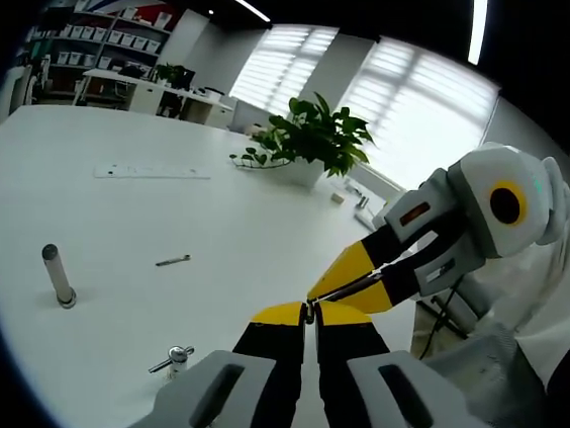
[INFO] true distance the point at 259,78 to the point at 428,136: 2.90 meters
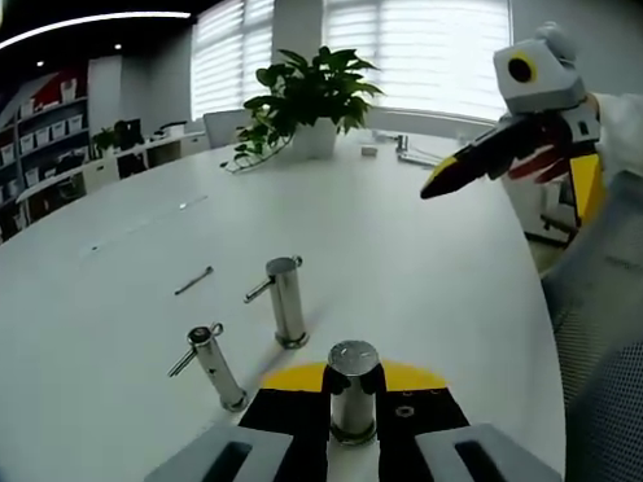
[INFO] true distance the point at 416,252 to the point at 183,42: 4.89 meters
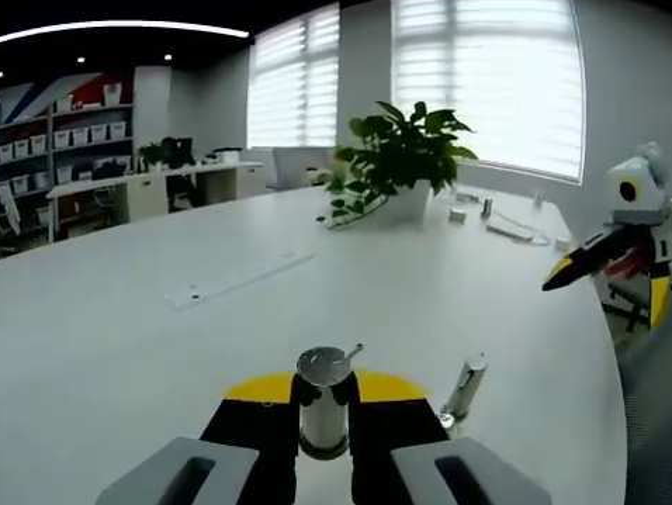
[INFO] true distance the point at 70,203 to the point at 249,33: 3.72 meters
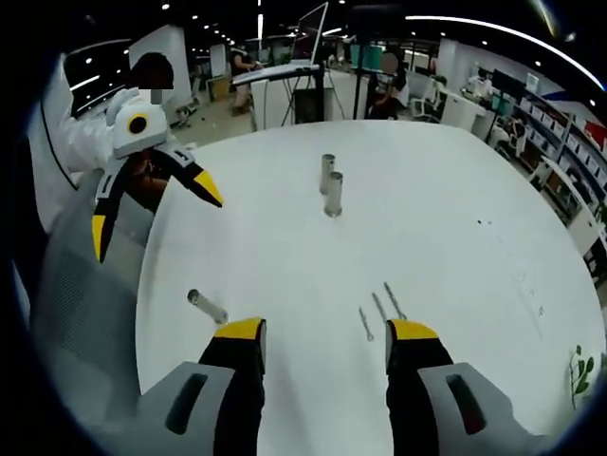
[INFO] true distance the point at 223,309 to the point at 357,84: 1.92 meters
